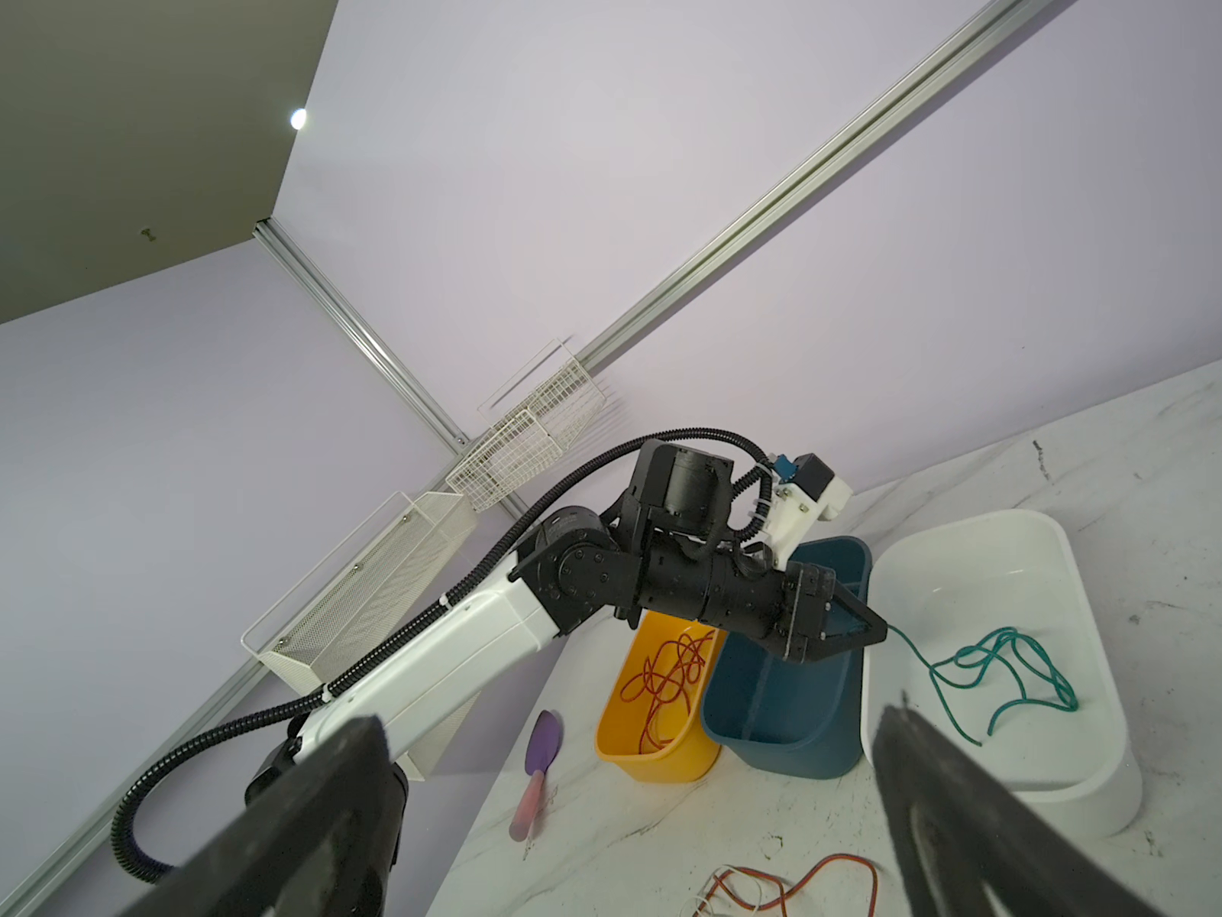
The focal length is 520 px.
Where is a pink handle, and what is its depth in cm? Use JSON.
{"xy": [529, 804], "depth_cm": 69.9}
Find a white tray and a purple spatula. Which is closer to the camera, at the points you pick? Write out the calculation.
White tray: pixel (977, 575), depth ≈ 50.3 cm
Purple spatula: pixel (544, 743), depth ≈ 80.8 cm
Depths: 50.3 < 80.8
Closer to the camera: white tray
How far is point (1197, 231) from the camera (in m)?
0.490
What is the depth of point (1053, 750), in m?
0.367
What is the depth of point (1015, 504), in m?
0.548
